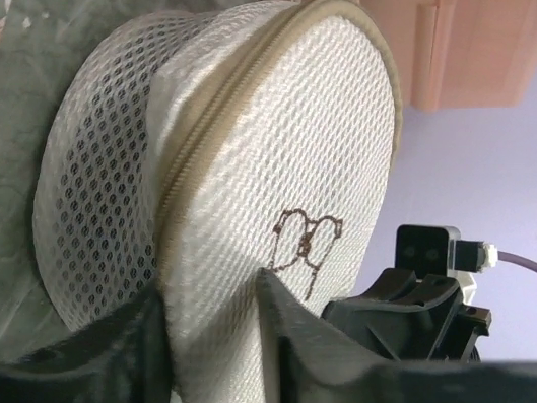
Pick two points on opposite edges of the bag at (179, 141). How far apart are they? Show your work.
Physical size ~ 14.9 cm
Edges: (80, 71), (357, 269)
Size in pixels = sqrt((357 - 80)**2 + (269 - 71)**2) = 340 px
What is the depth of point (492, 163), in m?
0.67
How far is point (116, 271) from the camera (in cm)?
14.6
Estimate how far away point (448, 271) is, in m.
0.32
